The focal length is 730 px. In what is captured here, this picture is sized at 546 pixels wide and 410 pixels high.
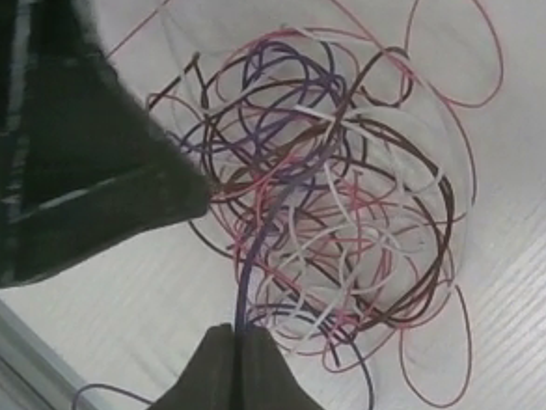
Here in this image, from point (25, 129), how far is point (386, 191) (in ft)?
0.643

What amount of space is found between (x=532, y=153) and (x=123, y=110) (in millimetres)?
194

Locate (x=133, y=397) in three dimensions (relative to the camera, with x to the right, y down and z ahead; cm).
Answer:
(-7.1, 9.8, 35.8)

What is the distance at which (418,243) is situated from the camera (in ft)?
1.070

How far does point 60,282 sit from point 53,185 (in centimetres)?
19.3

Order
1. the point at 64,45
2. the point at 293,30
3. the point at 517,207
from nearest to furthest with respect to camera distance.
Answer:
the point at 64,45, the point at 517,207, the point at 293,30

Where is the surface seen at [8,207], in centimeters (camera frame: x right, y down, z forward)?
(-6.3, 0.1, 17.1)

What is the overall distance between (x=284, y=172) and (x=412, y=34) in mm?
82

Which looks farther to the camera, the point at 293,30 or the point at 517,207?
the point at 293,30

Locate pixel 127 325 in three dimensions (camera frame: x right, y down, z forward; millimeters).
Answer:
(-73, 60, 358)

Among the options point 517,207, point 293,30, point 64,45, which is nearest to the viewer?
point 64,45

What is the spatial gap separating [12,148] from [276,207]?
0.189 meters

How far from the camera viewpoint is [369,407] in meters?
0.331

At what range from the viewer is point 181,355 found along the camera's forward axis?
0.352 meters

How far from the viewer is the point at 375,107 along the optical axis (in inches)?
13.01

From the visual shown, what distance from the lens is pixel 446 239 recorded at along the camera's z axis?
323 millimetres

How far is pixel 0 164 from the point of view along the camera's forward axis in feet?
0.534

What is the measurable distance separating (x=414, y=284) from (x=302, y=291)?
0.051 m

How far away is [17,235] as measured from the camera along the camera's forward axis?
18.2 centimetres

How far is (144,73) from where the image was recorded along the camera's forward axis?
1.164 feet

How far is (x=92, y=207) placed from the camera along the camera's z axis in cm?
20.0
